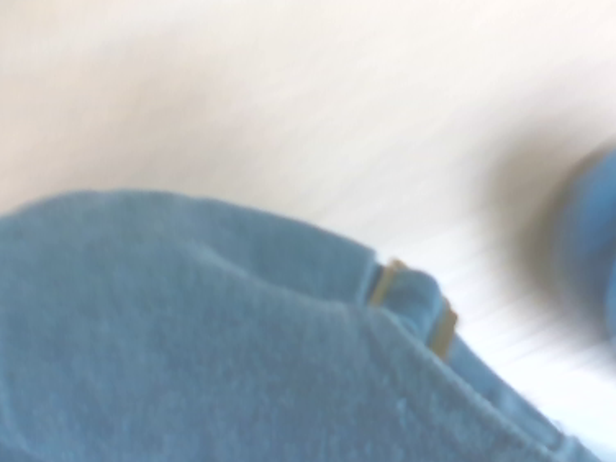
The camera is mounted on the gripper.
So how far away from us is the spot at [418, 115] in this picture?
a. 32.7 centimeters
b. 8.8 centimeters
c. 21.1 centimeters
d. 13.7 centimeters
a
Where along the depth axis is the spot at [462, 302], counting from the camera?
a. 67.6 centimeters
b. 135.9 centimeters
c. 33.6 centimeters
c
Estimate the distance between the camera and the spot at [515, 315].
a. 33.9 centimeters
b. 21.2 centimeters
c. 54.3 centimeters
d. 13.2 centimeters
a
